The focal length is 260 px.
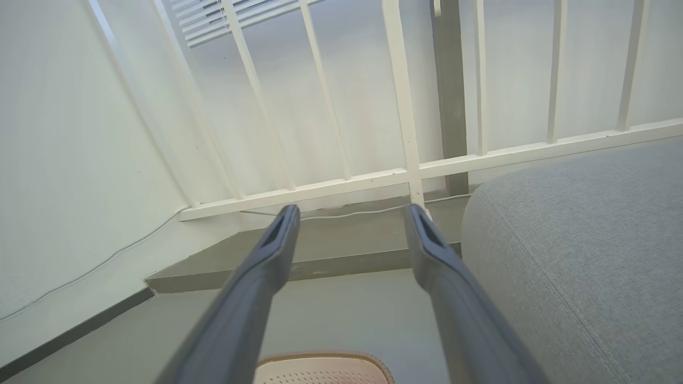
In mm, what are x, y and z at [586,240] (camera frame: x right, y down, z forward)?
(287, 60, 295)

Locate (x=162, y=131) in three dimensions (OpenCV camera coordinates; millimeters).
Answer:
(-606, -198, 868)

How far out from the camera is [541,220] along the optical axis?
13.90 inches

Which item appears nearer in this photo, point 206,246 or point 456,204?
point 456,204

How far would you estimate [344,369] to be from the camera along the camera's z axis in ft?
1.507

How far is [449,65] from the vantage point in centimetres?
83.2

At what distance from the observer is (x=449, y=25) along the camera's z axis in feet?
2.570

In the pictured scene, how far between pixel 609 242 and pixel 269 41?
3.359 ft

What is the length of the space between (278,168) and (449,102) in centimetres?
71.5

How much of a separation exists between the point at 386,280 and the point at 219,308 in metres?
0.760

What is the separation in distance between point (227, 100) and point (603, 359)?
1.162 m

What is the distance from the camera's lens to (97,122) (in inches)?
30.50

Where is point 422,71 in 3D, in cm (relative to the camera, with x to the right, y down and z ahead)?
(28.7, -41.7, 91.2)

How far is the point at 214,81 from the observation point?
986 millimetres

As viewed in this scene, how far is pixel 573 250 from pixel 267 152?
1.019 metres

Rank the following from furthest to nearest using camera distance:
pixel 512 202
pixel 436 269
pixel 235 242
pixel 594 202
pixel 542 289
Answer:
pixel 235 242 > pixel 512 202 > pixel 594 202 > pixel 542 289 > pixel 436 269

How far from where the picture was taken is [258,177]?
1.160 meters

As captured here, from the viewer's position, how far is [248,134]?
1074 millimetres

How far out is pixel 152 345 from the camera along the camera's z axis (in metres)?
0.746

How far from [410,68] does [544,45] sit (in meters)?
0.428

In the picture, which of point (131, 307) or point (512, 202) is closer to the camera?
point (512, 202)

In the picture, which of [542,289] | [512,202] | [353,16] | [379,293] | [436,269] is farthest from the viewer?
[353,16]

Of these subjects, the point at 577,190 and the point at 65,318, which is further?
the point at 65,318
